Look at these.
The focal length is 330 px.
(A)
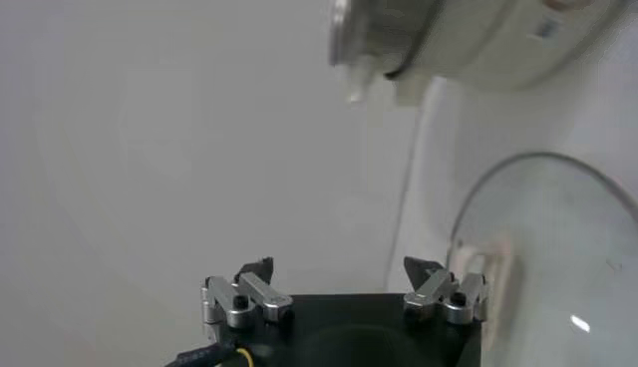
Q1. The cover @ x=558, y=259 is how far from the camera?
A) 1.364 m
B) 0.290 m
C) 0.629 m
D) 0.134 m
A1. B

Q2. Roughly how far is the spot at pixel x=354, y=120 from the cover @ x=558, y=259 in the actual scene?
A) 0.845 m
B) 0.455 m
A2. B

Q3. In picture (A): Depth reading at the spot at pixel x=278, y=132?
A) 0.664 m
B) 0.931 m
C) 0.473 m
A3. A

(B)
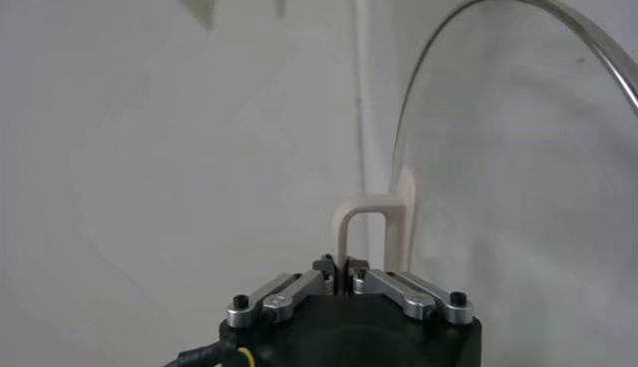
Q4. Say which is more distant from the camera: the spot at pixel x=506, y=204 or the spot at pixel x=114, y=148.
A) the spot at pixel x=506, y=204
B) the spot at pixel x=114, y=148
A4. B

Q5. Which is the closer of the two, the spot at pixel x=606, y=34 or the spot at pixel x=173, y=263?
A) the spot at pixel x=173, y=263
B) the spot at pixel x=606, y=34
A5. B

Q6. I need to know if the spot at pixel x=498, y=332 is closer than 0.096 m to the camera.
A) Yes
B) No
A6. B

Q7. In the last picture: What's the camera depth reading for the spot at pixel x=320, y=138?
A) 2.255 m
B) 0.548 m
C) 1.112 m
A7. B

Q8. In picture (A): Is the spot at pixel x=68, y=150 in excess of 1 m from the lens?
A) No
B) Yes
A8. A

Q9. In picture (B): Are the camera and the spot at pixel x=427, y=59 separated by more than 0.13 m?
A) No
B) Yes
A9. B

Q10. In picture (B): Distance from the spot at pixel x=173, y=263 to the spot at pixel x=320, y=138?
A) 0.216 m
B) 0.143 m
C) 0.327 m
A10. C

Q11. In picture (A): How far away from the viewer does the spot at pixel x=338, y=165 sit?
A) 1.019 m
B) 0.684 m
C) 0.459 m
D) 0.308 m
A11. B

